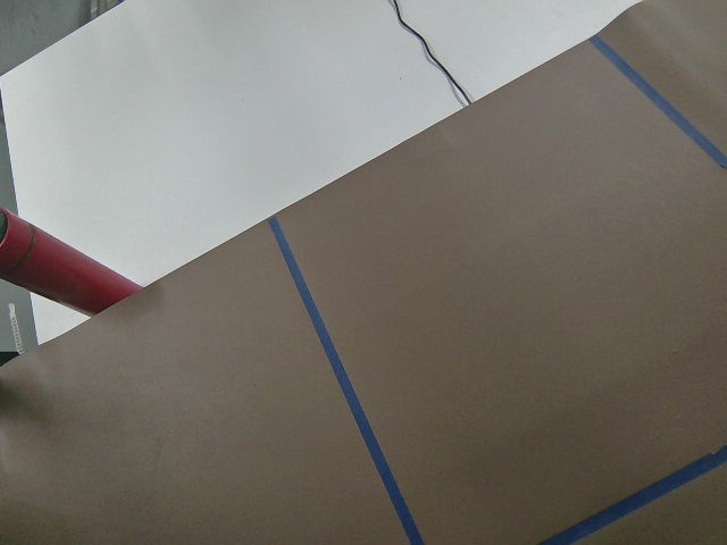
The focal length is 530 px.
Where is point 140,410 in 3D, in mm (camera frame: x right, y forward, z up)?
(-227, 537, -137)

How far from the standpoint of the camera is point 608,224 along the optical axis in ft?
1.594

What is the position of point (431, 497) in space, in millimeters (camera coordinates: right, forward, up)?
(55, 436, -183)

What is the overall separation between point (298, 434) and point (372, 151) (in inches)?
15.65

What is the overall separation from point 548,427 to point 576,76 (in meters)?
0.363

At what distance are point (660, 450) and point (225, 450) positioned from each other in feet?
1.219

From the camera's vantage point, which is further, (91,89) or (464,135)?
(91,89)

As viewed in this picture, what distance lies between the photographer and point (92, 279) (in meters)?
0.607

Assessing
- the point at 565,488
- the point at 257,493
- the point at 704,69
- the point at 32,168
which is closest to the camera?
the point at 565,488

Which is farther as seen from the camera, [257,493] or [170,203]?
[170,203]

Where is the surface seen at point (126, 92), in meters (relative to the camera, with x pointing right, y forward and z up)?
(-0.405, 0.901, 0.313)

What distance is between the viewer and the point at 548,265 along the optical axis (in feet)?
1.594

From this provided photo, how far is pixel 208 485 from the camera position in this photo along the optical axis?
1.601ft

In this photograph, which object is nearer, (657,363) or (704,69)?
(657,363)

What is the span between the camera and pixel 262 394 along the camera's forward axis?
509 millimetres

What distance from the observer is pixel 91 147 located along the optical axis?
0.871 metres

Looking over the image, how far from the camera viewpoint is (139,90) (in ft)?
2.933

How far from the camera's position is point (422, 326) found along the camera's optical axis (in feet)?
1.623

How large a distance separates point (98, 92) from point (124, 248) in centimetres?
33.7

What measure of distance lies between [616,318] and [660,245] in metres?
0.079

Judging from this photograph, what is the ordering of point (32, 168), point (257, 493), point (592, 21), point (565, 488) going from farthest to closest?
1. point (32, 168)
2. point (592, 21)
3. point (257, 493)
4. point (565, 488)

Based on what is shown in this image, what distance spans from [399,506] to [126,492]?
0.266 metres

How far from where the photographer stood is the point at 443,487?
17.17 inches
